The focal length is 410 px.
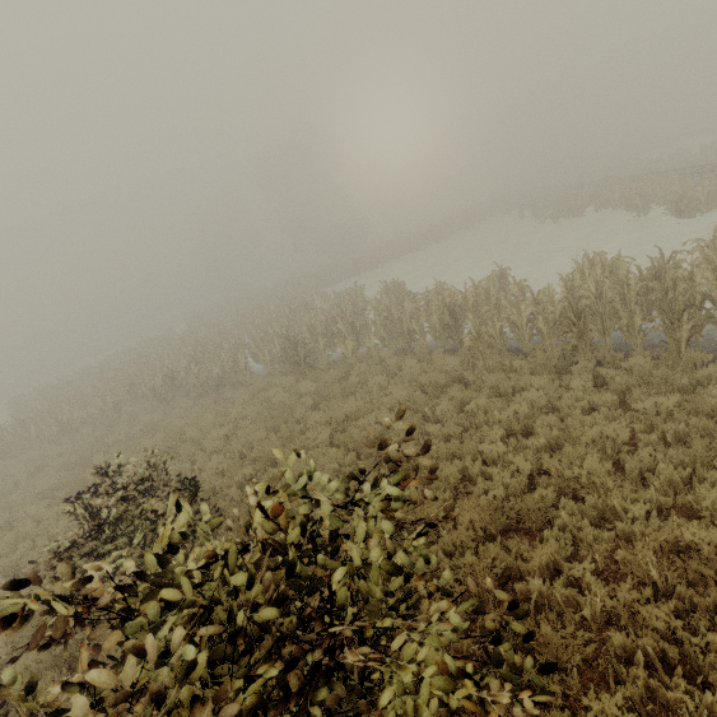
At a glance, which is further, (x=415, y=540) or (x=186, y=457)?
(x=186, y=457)

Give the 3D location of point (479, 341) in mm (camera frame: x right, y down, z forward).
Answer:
(3096, -437, 10445)

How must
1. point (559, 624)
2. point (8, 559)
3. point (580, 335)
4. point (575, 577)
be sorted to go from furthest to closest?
point (8, 559)
point (580, 335)
point (575, 577)
point (559, 624)

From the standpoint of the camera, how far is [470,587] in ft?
10.4

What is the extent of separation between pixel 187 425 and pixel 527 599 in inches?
549

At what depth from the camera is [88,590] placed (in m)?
2.64

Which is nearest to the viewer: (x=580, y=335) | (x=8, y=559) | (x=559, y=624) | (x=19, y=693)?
(x=19, y=693)

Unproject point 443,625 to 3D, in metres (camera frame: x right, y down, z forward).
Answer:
(0.55, 1.74, 2.69)

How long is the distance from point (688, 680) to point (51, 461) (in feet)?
68.2

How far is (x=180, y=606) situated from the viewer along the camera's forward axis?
2.81 metres

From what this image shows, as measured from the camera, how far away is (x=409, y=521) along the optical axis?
631 cm

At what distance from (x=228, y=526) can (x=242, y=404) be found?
39.3ft

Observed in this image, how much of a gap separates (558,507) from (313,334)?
12718 mm

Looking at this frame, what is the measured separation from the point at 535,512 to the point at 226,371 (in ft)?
50.5

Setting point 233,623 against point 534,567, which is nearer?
point 233,623

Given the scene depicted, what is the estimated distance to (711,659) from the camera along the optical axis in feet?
12.3

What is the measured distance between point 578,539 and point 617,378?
13.1ft

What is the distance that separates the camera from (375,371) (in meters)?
13.6

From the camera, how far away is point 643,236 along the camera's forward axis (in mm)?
19532

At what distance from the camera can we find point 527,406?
8.43 metres

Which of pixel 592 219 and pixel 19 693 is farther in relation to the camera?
pixel 592 219
